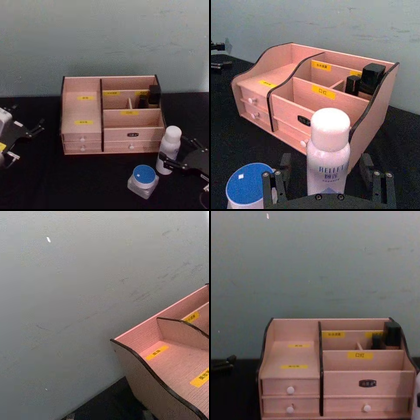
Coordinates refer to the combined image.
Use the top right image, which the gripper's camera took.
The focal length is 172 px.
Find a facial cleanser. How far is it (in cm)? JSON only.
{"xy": [327, 152], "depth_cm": 15.2}
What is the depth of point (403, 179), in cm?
26.4
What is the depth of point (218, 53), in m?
0.87
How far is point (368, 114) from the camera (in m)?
0.25
